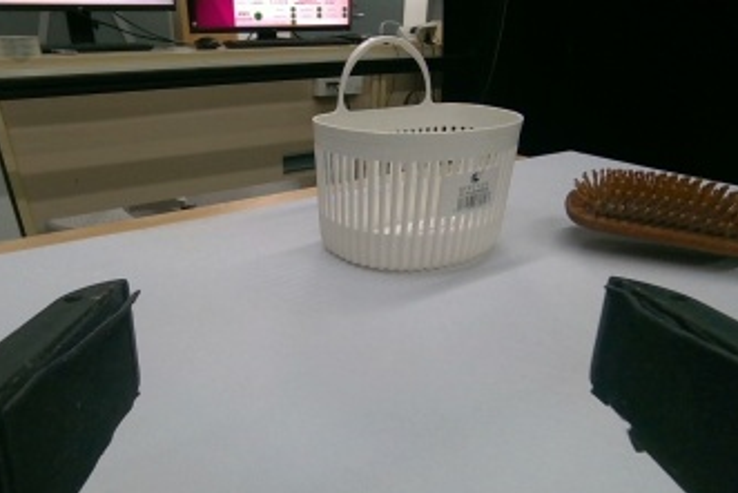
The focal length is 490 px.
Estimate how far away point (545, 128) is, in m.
1.564
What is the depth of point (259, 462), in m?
0.199
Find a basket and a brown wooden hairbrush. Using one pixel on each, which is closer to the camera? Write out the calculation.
Basket: pixel (413, 161), depth: about 31.1 cm
Brown wooden hairbrush: pixel (678, 210), depth: about 35.8 cm
Compare the depths: 31.1 < 35.8
Closer to the camera: basket
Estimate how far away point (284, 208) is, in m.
0.492
